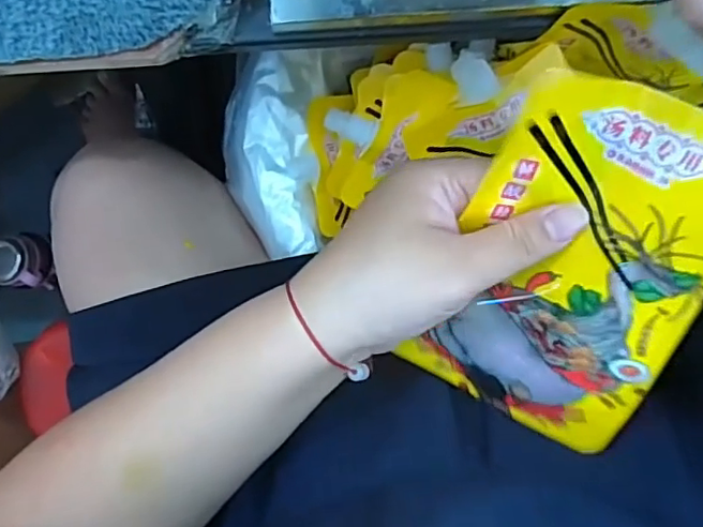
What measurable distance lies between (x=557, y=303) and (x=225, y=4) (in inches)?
9.76

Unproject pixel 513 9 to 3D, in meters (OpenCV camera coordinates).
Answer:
(0.092, -0.148, 0.370)

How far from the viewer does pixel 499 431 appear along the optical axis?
34.8 cm

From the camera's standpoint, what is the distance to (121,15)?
1.178ft

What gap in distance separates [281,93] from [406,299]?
0.278m

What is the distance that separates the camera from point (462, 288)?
291 mm

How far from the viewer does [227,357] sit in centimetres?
30.7

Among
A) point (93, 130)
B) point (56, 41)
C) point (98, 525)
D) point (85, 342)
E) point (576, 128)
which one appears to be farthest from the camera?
point (93, 130)

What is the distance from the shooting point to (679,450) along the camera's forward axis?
0.352 m

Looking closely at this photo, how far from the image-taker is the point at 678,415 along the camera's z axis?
1.219 feet

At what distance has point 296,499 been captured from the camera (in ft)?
1.087

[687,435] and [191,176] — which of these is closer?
[687,435]

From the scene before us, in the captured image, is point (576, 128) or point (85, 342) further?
point (85, 342)

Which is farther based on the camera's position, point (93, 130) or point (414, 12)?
point (93, 130)

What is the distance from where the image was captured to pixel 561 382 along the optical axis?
1.108ft

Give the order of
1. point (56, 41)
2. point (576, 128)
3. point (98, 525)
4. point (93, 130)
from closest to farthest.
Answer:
point (576, 128) → point (98, 525) → point (56, 41) → point (93, 130)

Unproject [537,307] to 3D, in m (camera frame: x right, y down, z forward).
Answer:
(0.086, 0.019, 0.319)

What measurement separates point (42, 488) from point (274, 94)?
12.81 inches

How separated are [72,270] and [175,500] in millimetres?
235

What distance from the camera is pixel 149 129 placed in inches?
25.59

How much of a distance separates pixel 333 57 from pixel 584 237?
305mm

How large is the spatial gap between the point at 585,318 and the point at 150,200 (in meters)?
0.312

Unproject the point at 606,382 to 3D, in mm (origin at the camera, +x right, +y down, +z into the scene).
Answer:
(119, 55, 329)
